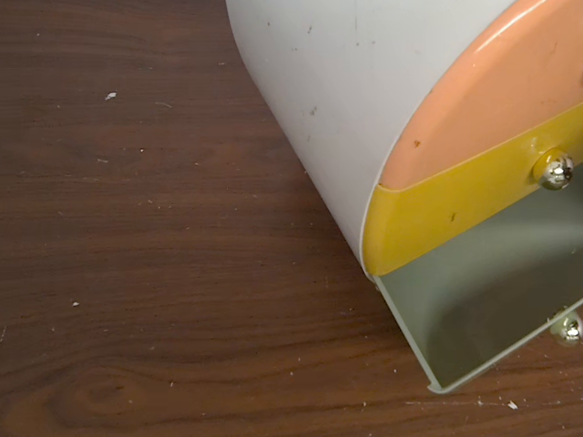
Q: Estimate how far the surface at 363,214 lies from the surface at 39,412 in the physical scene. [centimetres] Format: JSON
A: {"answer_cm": 24.5}
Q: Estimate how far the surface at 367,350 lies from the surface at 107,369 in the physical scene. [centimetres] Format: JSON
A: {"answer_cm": 16.8}
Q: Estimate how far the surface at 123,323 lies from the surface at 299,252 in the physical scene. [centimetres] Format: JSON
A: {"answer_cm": 12.3}
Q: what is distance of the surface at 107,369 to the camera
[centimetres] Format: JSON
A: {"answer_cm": 33.5}
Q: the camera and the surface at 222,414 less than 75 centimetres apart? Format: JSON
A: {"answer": true}
